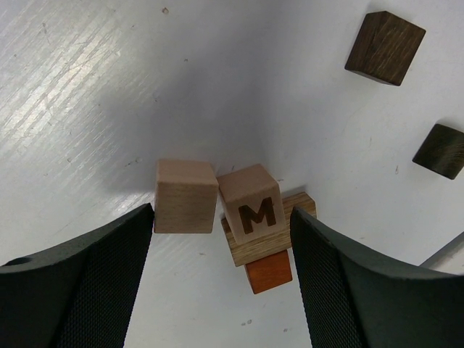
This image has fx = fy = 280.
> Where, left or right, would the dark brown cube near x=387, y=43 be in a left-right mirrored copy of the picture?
Left
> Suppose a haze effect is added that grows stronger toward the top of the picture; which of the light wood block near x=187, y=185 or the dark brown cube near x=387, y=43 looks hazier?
The dark brown cube
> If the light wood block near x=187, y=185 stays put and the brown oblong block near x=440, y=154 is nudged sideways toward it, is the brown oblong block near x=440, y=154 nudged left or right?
Left
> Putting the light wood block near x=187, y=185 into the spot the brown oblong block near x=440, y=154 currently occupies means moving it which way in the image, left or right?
Right
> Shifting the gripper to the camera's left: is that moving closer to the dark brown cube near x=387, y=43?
No
